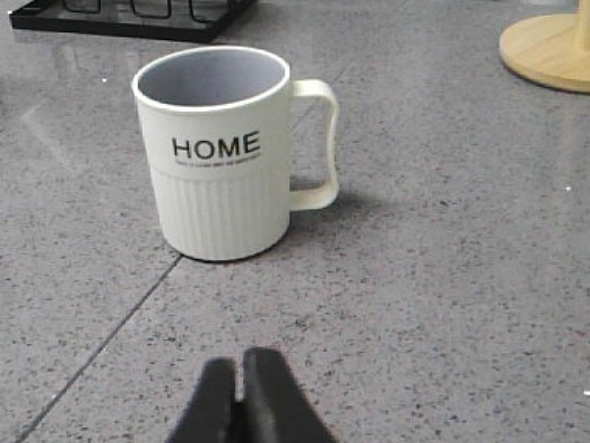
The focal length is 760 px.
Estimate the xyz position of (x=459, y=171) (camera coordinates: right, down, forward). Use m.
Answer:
(0.102, -0.032, 0.490)

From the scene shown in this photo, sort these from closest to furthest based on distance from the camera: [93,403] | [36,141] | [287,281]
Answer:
[93,403] → [287,281] → [36,141]

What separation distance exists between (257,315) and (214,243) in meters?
0.049

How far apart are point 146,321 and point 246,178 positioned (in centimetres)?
8.8

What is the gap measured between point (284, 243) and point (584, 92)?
0.275m

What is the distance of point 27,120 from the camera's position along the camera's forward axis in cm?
57.4

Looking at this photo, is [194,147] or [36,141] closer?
[194,147]

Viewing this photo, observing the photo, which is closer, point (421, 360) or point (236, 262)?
point (421, 360)

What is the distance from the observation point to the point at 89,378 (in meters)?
0.350

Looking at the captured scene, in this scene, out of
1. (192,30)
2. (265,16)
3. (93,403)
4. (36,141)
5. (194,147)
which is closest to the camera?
(93,403)

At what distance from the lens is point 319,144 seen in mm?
525

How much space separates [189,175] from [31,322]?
111mm

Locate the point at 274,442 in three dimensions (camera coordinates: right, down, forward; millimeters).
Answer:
(-2, 25, 87)

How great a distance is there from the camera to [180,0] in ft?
2.546

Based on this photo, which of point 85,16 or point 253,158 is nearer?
point 253,158

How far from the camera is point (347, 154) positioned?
0.514 m

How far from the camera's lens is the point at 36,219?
46.1 cm

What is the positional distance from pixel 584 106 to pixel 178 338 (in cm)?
34.4

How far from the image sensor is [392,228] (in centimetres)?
44.2

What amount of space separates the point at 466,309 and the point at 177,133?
165 millimetres

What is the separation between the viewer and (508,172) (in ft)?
1.593

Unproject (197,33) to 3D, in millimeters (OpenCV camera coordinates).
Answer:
(-89, -172, 687)

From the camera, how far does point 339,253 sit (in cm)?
42.4
